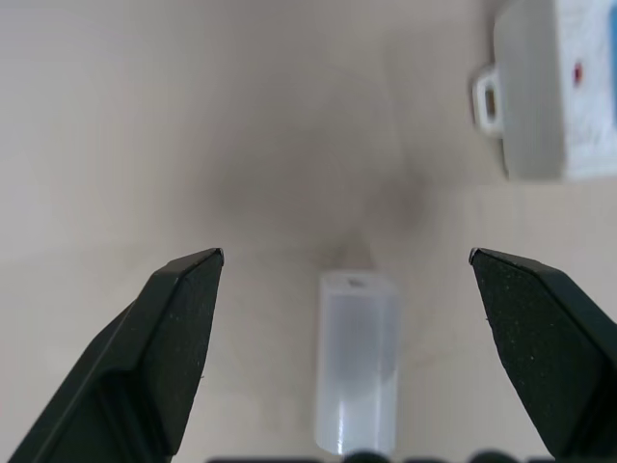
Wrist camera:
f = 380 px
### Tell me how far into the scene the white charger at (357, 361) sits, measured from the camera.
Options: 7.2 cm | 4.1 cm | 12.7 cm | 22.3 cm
12.7 cm

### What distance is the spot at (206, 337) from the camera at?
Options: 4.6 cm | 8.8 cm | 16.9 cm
8.8 cm

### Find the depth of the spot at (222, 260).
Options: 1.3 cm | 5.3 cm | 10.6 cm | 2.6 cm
10.6 cm

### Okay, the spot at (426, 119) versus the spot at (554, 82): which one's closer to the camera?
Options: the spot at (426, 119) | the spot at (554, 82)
the spot at (554, 82)

